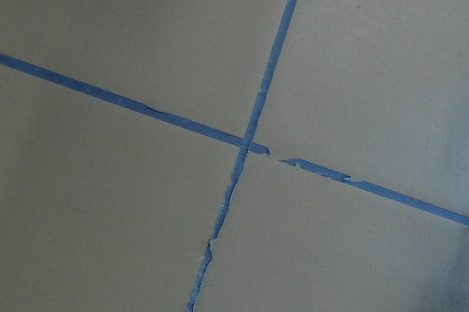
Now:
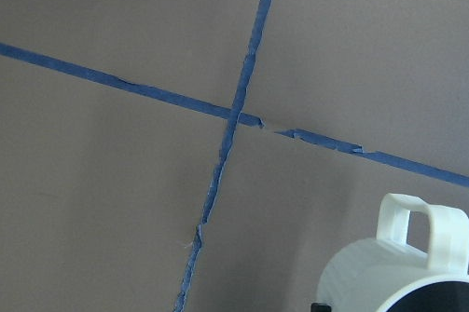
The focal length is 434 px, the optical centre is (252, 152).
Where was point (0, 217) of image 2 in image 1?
[26, 228]
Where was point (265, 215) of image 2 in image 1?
[268, 233]
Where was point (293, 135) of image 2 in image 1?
[294, 164]
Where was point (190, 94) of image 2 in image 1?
[209, 124]
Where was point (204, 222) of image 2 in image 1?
[215, 237]
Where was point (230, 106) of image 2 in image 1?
[242, 136]
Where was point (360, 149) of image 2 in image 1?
[349, 178]
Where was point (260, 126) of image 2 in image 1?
[267, 154]
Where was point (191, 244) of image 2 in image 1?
[202, 257]
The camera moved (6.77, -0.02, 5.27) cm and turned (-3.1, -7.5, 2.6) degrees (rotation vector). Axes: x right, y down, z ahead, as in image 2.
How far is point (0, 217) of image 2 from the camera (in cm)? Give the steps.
Same point in image 1: (26, 228)
Lens distortion: small
With the camera's turn undone = (26, 228) rotated by (3.1, 7.5, -2.6) degrees = (98, 209)
Disparity in x = 98 - 0 = 98 px
Pixels from centre = 98 - 252 = -154 px
Depth = (focal length * move right - pixels from centre * move ahead) / disparity = (434 * 6.77 - (-154) * 5.27) / 98 = (2938.18 - (-811.58)) / 98 = 3749.76 / 98 = 38.3 cm
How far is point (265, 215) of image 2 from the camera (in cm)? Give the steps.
Same point in image 1: (268, 233)
Lens distortion: small
With the camera's turn undone = (268, 233) rotated by (3.1, 7.5, -2.6) degrees = (328, 208)
Disparity in x = 328 - 265 = 63 px
Pixels from centre = 328 - 252 = 76 px
Depth = (focal length * move right - pixels from centre * move ahead) / disparity = (434 * 6.77 - 76 * 5.27) / 63 = (2938.18 - 400.52) / 63 = 2537.66 / 63 = 40.3 cm
